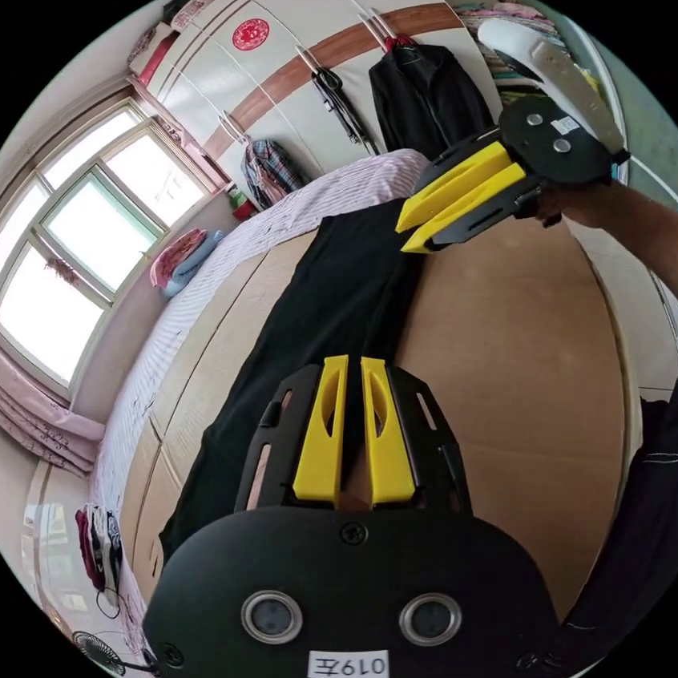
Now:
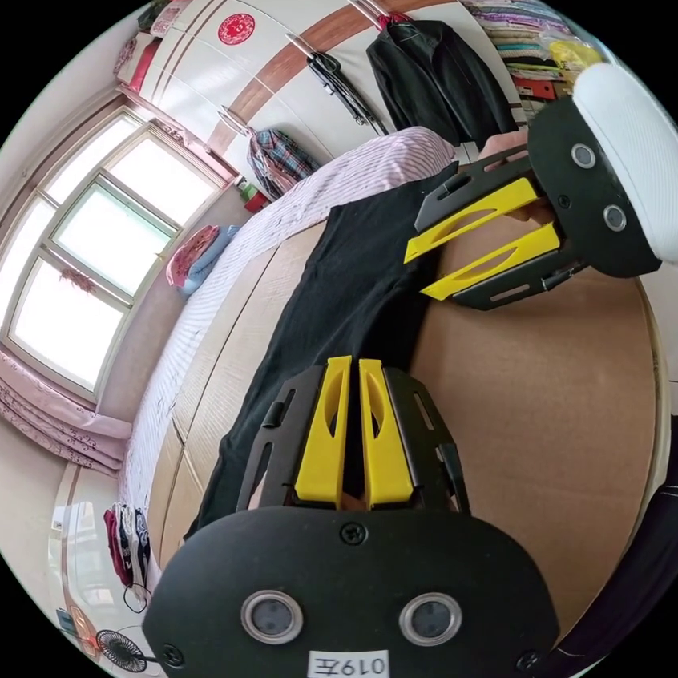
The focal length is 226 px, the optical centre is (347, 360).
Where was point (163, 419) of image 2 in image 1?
[138, 419]
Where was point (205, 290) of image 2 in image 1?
[189, 292]
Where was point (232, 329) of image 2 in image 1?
[217, 330]
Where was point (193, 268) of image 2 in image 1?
[178, 269]
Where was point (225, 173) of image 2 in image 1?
[217, 179]
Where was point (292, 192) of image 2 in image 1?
[283, 203]
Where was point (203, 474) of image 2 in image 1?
[181, 468]
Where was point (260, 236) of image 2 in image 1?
[248, 243]
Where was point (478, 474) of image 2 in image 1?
hidden
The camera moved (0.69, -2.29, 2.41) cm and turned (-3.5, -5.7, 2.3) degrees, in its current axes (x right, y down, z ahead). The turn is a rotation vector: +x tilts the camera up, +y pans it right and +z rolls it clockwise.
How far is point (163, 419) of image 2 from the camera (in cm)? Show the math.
Same point in image 1: (138, 419)
Lens distortion: too large to triangulate
Estimated depth ≈ 90.5 cm
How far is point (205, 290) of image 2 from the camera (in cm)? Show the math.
Same point in image 1: (189, 292)
Lens distortion: too large to triangulate
Estimated depth ≈ 141.7 cm
